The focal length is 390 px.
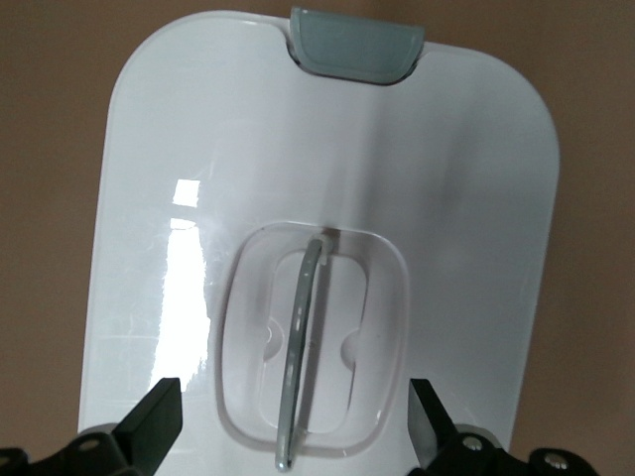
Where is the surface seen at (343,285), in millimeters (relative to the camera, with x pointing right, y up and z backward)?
(12, -22, -202)

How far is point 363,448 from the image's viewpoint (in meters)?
0.212

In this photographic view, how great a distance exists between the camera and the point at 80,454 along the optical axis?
0.100m

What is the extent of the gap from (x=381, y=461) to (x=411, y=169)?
0.531ft

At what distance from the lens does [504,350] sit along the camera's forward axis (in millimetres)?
210

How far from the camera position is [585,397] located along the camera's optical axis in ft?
0.989

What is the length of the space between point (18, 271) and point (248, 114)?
0.788 feet

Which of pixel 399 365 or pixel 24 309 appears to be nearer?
pixel 399 365

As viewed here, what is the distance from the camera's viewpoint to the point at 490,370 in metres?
0.211

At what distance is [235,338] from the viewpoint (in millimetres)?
204

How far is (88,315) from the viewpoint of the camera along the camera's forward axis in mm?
203

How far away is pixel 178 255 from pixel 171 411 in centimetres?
8.3

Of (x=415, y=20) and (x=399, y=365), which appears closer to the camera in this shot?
(x=399, y=365)

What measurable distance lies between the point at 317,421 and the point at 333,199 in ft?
0.396

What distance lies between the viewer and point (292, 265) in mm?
201

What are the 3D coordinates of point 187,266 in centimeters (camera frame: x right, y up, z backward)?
(-7.0, -1.2, -20.0)

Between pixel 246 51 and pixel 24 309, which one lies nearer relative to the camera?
pixel 246 51
